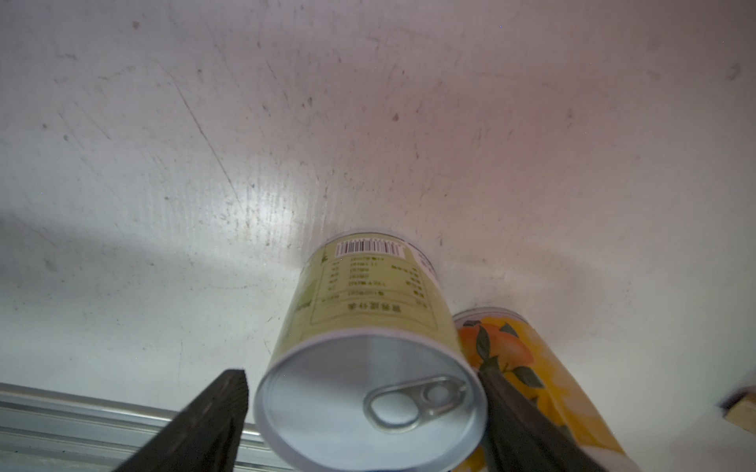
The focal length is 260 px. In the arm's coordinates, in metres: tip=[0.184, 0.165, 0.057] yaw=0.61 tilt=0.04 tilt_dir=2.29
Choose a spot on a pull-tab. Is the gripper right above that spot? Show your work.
Pull-tab: pixel (414, 403)
Spot straight below the gripper: (368, 386)
Error right in the picture ≈ 0.014 m
Error up in the picture ≈ 0.010 m (measured in the arm's xy plane; from this camera angle, the point appears below the landing spot)
Picture right, in the arm's axes = (cos(yaw), sin(yaw)) = (cos(0.61), sin(0.61)) = (0.820, 0.573)
Picture up, in the arm's axes = (-sin(yaw), cos(yaw)) = (-0.573, 0.820)
Move = error right × picture right + error up × picture up = 0.014 × (0.820, 0.573) + 0.010 × (-0.573, 0.820) = (0.006, 0.016) m
New position = tip + move = (0.184, 0.165) + (0.006, 0.016) = (0.190, 0.181) m
Distance to move = √(0.006² + 0.016²) = 0.017 m
Lined up (within 0.02 m)? 0.017 < 0.02, so yes
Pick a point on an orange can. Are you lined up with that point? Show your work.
Orange can: pixel (532, 368)
Spot straight below the gripper: (368, 386)
Error right in the picture ≈ 0.070 m
Error up in the picture ≈ -0.008 m (measured in the arm's xy plane; from this camera angle, the point appears above the landing spot)
Picture right, in the arm's axes = (cos(yaw), sin(yaw)) = (cos(0.61), sin(0.61)) = (0.820, 0.573)
Picture up, in the arm's axes = (-sin(yaw), cos(yaw)) = (-0.573, 0.820)
Move = error right × picture right + error up × picture up = 0.070 × (0.820, 0.573) + (-0.008) × (-0.573, 0.820) = (0.062, 0.034) m
New position = tip + move = (0.184, 0.165) + (0.062, 0.034) = (0.246, 0.199) m
Distance to move = √(0.062² + 0.034²) = 0.071 m
Lined up (within 0.02 m)? 0.071 ≥ 0.02, so no
